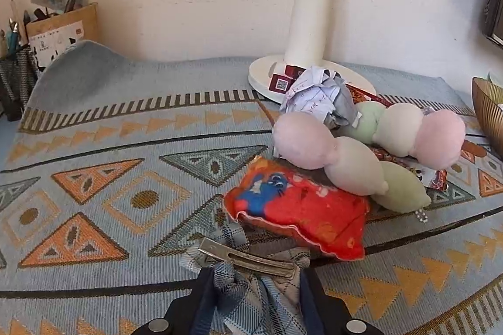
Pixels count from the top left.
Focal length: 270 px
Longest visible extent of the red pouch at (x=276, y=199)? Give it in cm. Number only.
8.0
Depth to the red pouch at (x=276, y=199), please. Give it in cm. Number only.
14.9
